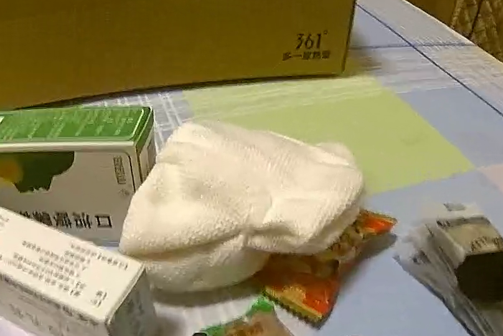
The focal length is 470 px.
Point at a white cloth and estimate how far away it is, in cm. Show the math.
Pixel: (228, 195)
Edges: (133, 195), (340, 233)
Apparent span = √((340 − 133)² + (233 − 195)²) = 210 px
True span ≈ 7.9 cm
Distance from the camera = focal length × true span / apparent span = 470 × 7.9 / 210 = 17.7 cm
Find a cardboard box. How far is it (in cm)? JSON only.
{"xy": [82, 297], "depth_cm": 14.0}
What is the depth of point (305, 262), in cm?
19.3
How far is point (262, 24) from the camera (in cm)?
29.5
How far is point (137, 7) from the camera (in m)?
0.260
